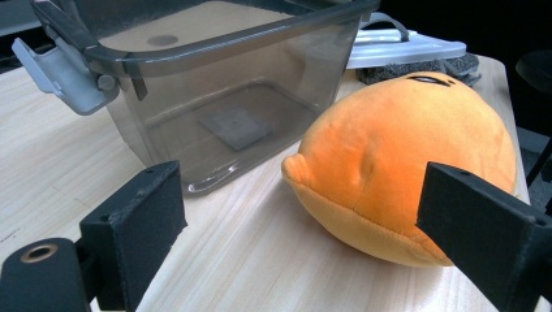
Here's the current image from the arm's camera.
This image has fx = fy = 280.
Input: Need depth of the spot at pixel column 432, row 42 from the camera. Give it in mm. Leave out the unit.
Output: 410
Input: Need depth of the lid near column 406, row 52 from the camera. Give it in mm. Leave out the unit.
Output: 362
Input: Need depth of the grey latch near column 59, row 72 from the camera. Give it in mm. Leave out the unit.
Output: 174
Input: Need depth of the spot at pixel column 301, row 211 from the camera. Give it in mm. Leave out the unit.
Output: 229
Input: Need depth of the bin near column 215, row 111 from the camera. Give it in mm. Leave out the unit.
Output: 186
